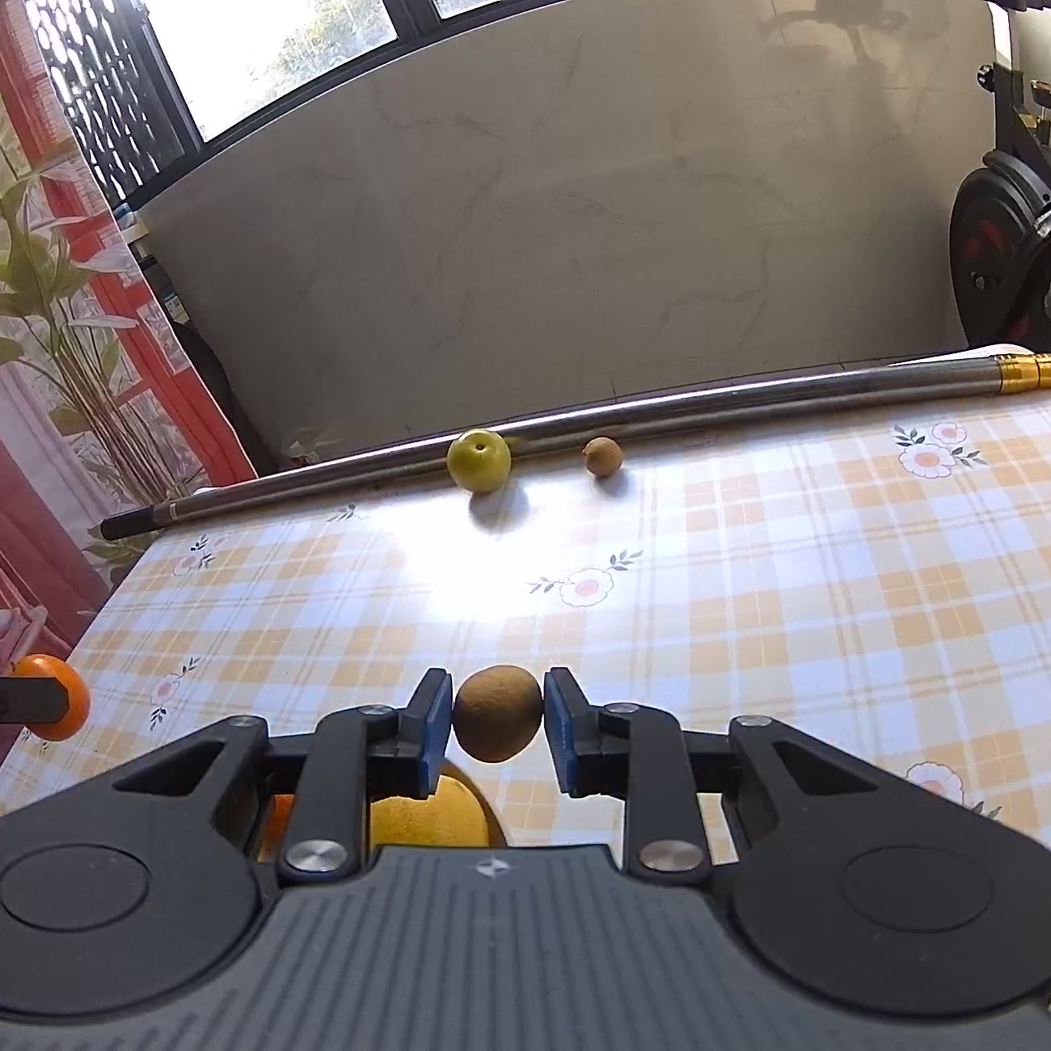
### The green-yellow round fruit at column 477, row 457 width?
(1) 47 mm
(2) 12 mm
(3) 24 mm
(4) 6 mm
1

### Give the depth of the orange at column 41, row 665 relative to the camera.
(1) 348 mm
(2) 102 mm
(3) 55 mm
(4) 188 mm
4

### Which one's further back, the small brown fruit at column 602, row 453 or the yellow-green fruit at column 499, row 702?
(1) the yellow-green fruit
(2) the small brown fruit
2

